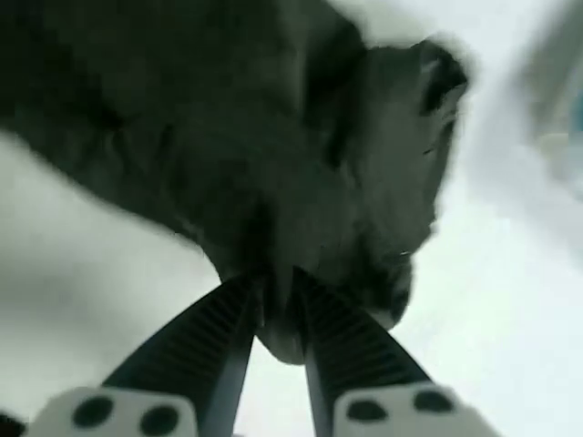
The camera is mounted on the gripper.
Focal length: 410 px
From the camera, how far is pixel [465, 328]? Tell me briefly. Somewhere near 23cm.
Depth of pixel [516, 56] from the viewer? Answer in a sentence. I'd say 20cm.
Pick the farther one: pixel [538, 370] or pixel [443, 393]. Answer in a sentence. Pixel [538, 370] is more distant.
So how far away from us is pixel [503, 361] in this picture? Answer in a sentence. I'd say 23cm.
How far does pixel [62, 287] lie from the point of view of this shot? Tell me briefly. 21cm.
